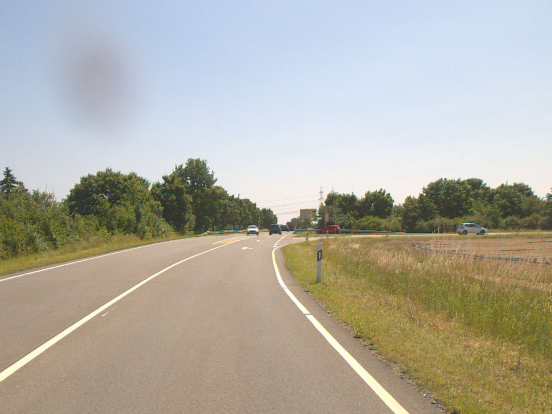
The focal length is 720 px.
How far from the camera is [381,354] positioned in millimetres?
8993

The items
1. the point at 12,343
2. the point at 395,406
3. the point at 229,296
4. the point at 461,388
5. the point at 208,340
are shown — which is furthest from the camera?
the point at 229,296

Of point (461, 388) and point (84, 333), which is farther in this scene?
point (84, 333)

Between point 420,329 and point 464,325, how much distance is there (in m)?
1.00

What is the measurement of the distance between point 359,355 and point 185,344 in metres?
2.20

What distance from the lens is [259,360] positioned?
8.30 m

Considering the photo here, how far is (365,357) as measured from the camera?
27.8ft

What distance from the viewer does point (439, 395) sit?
6888 millimetres

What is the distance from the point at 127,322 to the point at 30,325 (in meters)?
1.47

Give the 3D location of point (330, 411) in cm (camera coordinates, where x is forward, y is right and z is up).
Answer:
(598, 45, -161)

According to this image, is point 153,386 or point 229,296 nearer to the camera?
point 153,386

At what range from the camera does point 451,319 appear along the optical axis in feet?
40.4

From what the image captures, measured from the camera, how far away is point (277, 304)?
46.0 feet

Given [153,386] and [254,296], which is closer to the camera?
[153,386]

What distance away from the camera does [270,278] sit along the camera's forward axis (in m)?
20.5

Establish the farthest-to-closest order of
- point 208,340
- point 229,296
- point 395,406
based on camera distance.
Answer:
point 229,296, point 208,340, point 395,406

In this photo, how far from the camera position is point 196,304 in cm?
1373

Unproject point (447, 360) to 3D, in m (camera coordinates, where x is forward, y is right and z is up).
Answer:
(8.82, 2.06, -1.76)

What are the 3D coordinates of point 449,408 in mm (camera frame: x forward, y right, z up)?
(6374, 1505, -1681)

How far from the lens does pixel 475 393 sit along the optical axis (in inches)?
274

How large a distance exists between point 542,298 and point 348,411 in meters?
6.80

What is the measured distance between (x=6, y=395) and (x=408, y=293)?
11200 mm

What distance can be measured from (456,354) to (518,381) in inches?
55.7
